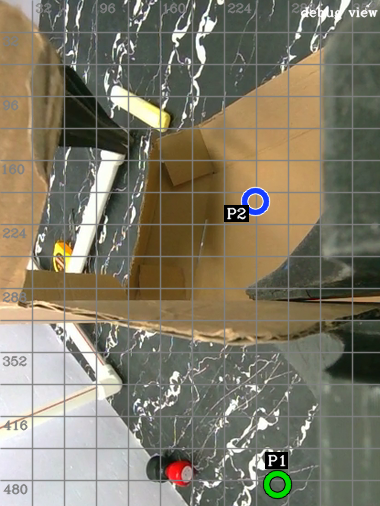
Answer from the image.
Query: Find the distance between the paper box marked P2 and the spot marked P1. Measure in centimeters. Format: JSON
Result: {"estimate_cm": 35.6}
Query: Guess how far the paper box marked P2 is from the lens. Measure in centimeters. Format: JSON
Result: {"estimate_cm": 43.0}
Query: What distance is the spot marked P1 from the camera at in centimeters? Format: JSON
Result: {"estimate_cm": 47.3}
